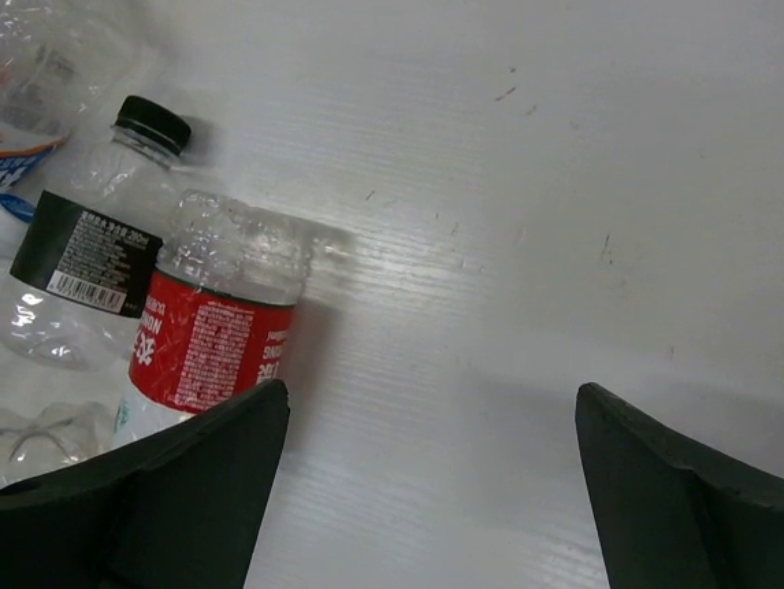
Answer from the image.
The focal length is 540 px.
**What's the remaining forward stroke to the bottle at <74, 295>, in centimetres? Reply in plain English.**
Moving straight along its axis, the tool tip reaches the level of the bottle at <74, 295> after 8.2 cm.

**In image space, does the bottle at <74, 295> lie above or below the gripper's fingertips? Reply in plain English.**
The bottle at <74, 295> appears above the gripper's fingertips in the photo.

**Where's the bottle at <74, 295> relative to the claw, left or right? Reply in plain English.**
Relative to my fingers, the bottle at <74, 295> is on my left.

